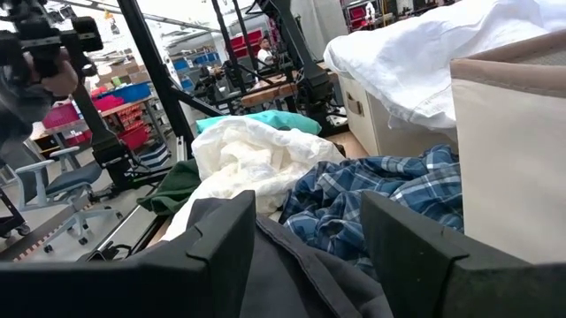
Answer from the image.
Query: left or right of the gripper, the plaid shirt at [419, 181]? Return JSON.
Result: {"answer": "right"}
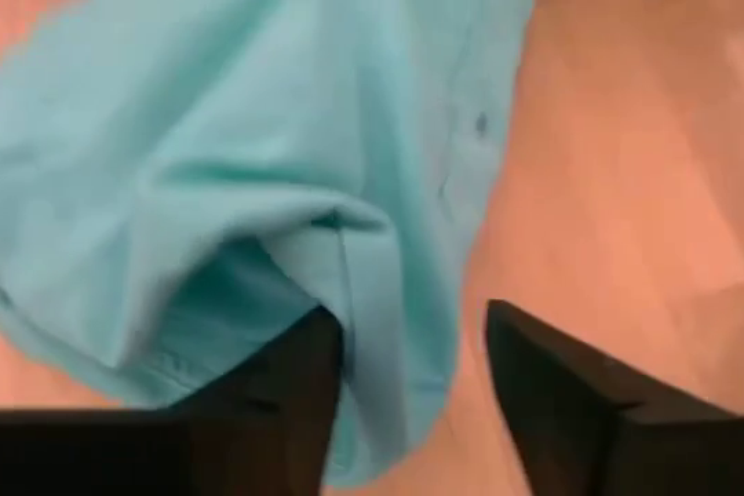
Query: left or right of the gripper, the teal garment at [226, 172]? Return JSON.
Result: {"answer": "left"}
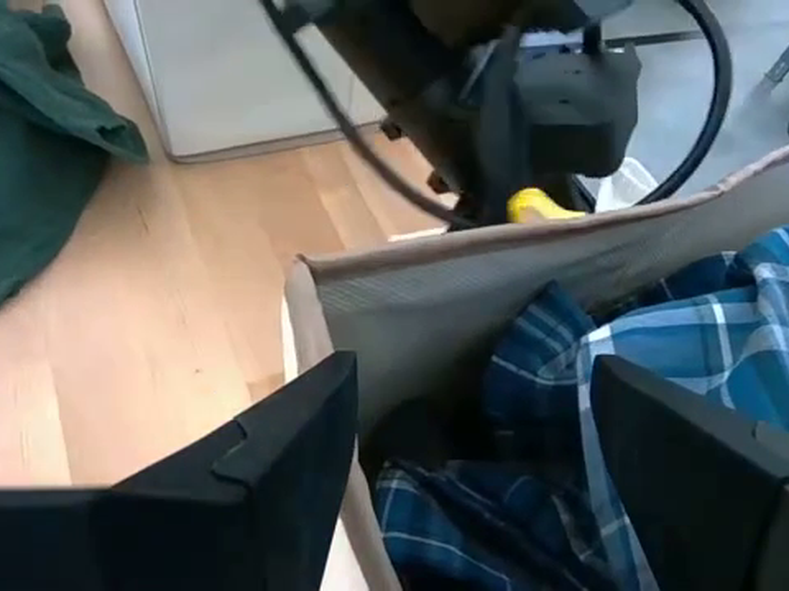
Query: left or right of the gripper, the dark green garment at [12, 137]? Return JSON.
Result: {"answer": "left"}
